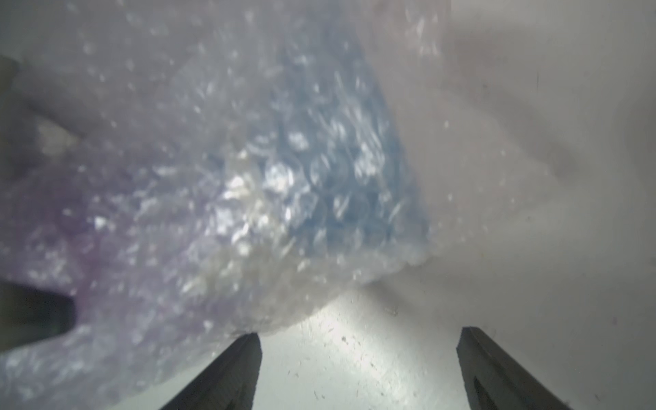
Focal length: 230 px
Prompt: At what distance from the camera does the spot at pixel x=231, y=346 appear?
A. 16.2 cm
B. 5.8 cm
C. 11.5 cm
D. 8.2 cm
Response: D.

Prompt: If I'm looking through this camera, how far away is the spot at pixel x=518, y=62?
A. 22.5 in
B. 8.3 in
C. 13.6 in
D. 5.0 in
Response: D.

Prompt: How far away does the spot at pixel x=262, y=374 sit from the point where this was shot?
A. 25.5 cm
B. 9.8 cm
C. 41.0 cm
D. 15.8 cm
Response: D.

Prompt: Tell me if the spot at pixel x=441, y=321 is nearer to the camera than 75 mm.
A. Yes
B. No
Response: B.

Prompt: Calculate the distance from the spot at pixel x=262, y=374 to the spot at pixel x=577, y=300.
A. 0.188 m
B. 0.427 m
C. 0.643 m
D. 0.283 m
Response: A.

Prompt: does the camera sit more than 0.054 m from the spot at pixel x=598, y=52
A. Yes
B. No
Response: A.

